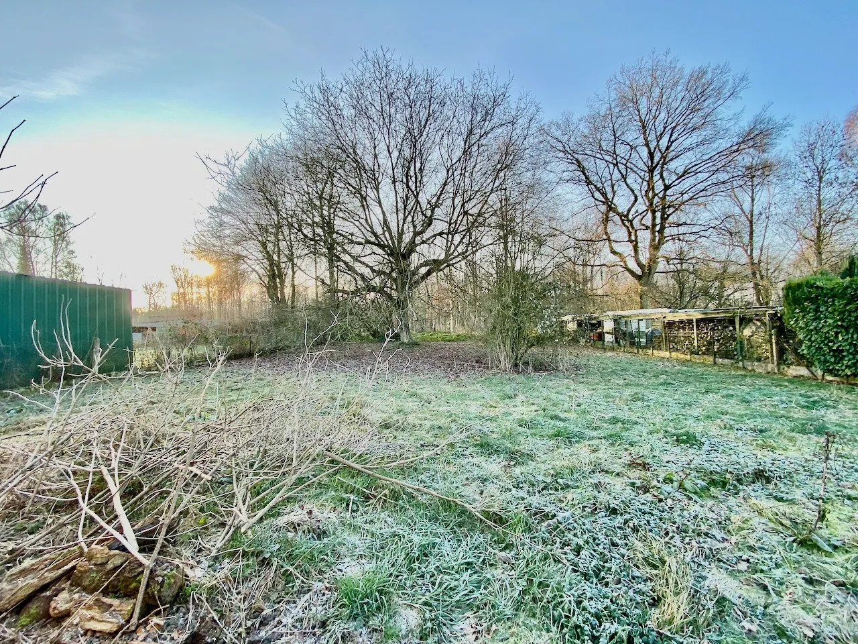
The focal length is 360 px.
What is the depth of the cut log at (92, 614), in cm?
141.9
